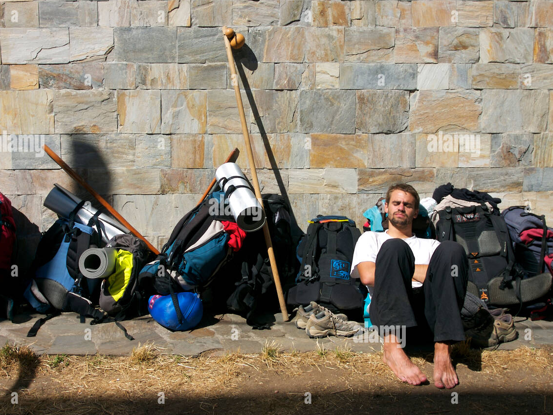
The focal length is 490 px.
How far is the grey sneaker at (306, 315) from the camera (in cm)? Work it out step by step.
Edge pixels: (316, 302), (294, 325)
Actual size across the view ≈ 24.6 cm
Apparent size = √((316 - 294)² + (325 - 302)²) = 32 px
Depth = focal length × actual size / apparent size = 490 × 24.6 / 32 = 376.7 cm
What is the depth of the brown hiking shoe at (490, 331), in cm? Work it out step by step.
Edge pixels: (464, 331), (517, 331)
Actual size across the view ≈ 36.8 cm
Apparent size = 517 - 464 = 53 px
Depth = focal length × actual size / apparent size = 490 × 36.8 / 53 = 340.2 cm
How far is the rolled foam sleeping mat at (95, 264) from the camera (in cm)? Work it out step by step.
Edge pixels: (78, 262), (115, 262)
Actual size across the view ≈ 29.7 cm
Apparent size = 115 - 78 = 37 px
Depth = focal length × actual size / apparent size = 490 × 29.7 / 37 = 393.3 cm
